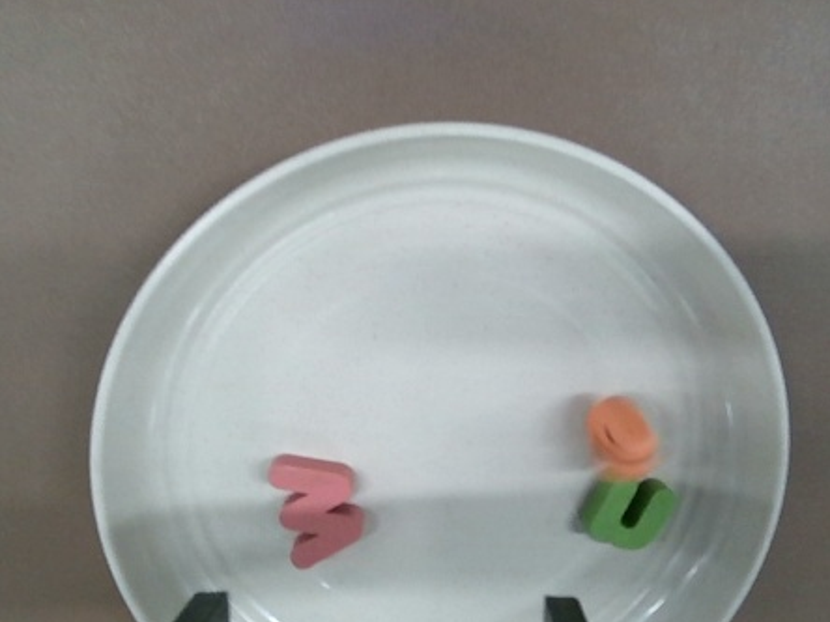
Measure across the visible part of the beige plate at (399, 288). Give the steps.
True span ≈ 19.6 cm
Edges: (135, 618), (740, 271)
Span in the image = √((740 - 135)² + (618 - 271)²) = 697 px
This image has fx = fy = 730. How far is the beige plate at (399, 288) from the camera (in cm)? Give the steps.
Depth = focal length × true span / span in the image = 730 × 19.6 / 697 = 20.5 cm
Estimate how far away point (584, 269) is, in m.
0.209
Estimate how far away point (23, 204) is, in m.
0.201
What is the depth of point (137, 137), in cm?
19.9
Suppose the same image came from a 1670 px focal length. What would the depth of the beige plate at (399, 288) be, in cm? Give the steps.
Depth = focal length × true span / span in the image = 1670 × 19.6 / 697 = 47.0 cm
